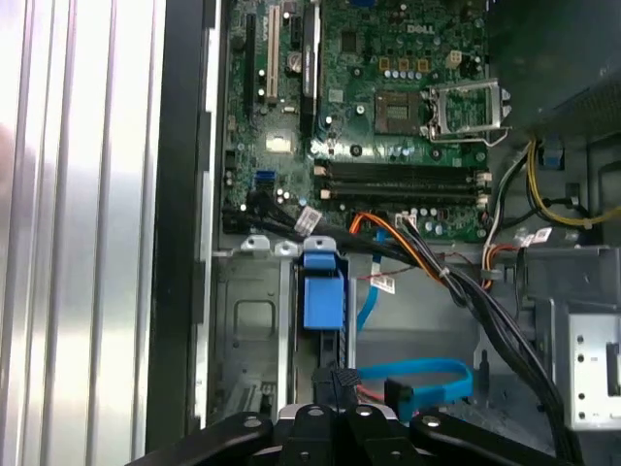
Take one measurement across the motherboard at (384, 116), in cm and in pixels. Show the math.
True span ≈ 24.6 cm
Endpoints: (226, 109), (500, 122)
Span in pixels = sqrt((500 - 226)^2 + (122 - 109)^2) = 274 px
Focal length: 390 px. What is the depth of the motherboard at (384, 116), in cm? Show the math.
Depth = focal length * true span / span in pixels = 390 * 24.6 / 274 = 35.0 cm
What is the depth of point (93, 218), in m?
0.36
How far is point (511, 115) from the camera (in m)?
0.33
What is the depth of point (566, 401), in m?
0.21
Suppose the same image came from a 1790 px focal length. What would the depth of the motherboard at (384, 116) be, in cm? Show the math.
Depth = focal length * true span / span in pixels = 1790 * 24.6 / 274 = 160.7 cm
